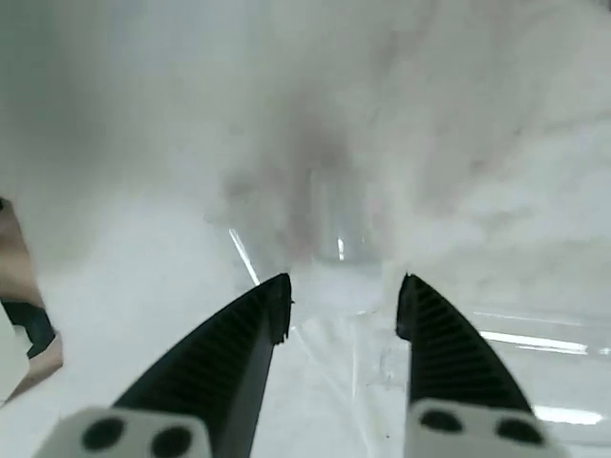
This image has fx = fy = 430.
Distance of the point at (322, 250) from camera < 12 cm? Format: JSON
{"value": false}

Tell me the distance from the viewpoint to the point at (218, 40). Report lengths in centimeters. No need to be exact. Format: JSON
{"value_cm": 12}

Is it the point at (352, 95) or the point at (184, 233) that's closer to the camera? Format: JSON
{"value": "point at (352, 95)"}

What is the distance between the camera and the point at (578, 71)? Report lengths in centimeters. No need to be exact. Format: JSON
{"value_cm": 13}

